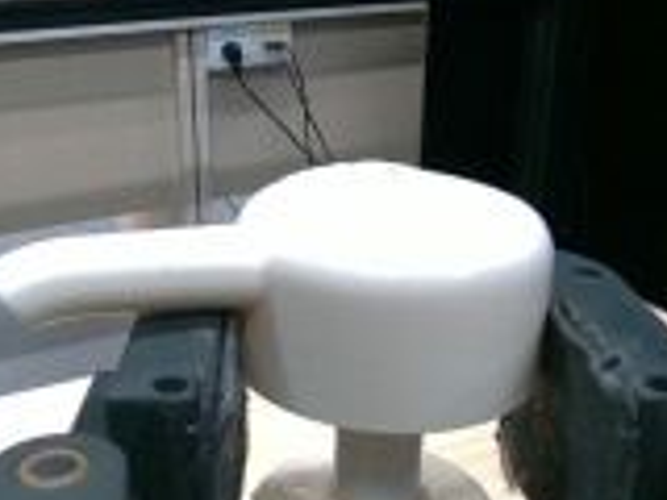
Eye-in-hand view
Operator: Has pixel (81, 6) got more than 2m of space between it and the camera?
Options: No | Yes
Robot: No
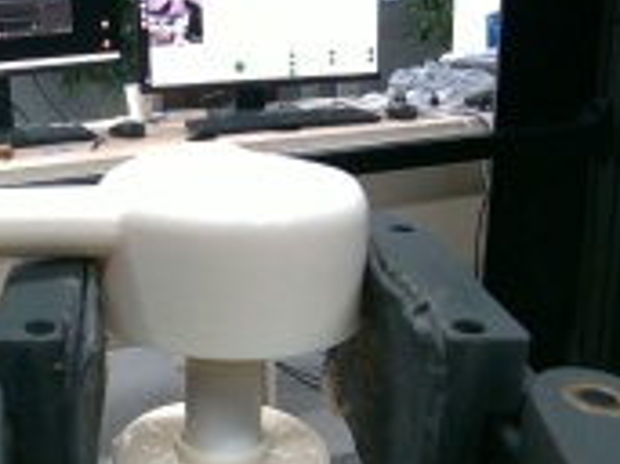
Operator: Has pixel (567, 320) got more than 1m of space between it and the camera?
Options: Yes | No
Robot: Yes
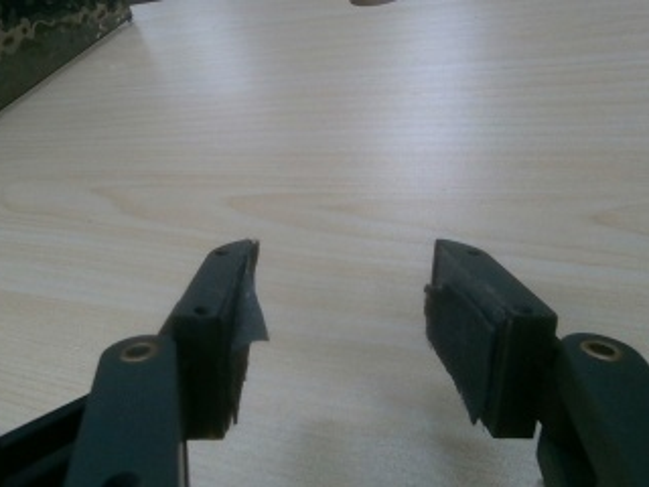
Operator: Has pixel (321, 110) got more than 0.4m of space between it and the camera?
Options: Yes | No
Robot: No
